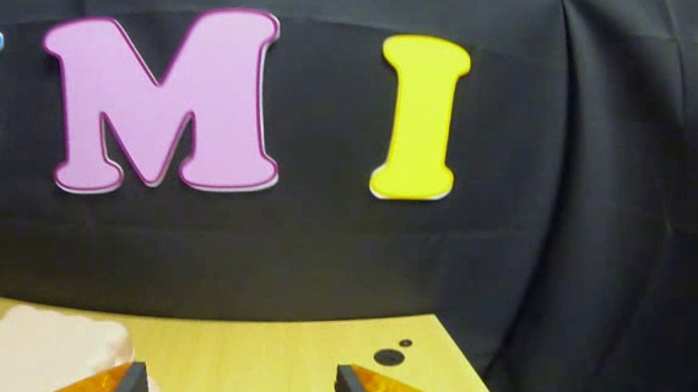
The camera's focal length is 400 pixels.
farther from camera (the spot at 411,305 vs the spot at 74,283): The spot at 411,305.
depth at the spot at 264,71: 21.5 inches.
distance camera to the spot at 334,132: 23.8 inches.
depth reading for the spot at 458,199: 28.2 inches.
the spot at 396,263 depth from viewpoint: 28.9 inches.
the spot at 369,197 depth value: 26.0 inches.
